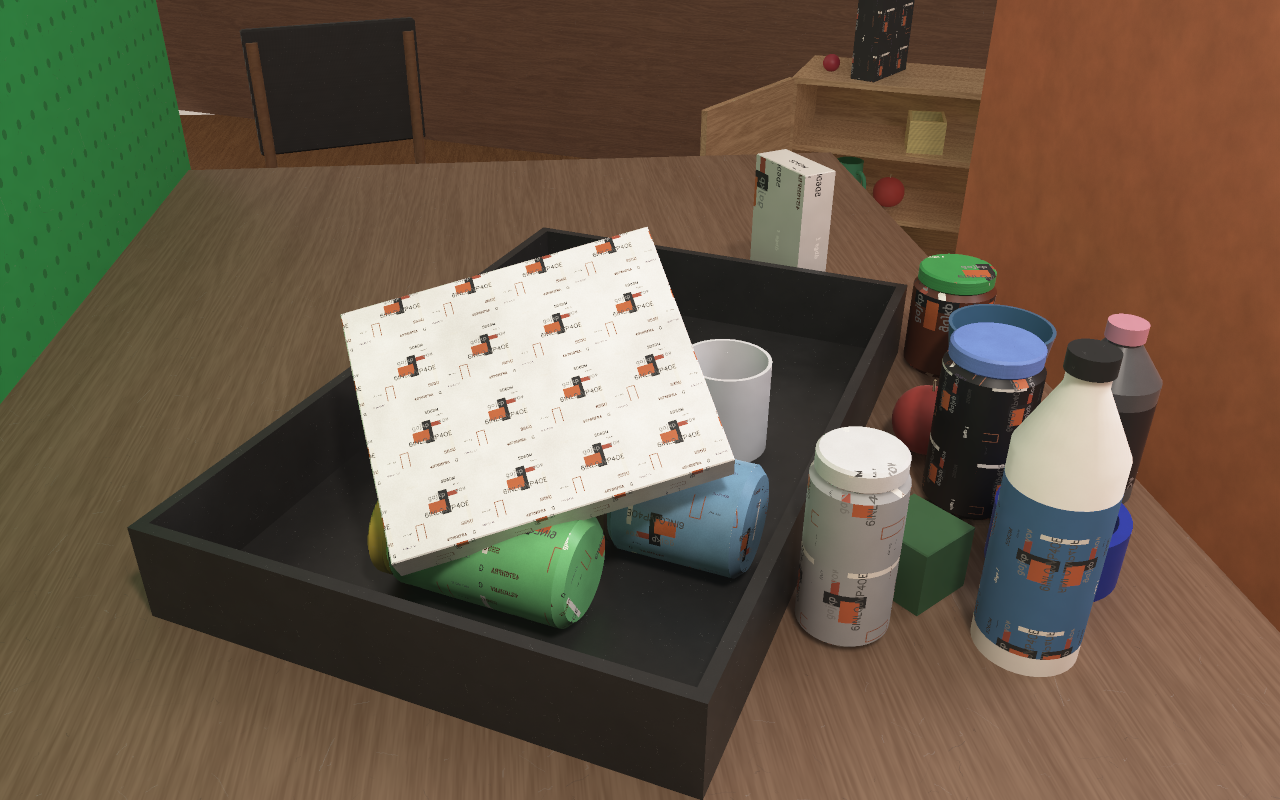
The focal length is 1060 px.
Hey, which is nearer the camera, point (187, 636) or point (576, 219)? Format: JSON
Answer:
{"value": "point (187, 636)"}
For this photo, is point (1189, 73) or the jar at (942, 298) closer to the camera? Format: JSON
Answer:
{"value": "jar at (942, 298)"}
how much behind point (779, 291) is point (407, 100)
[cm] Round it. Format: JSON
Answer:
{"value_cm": 167}
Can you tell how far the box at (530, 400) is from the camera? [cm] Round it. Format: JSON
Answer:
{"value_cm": 71}
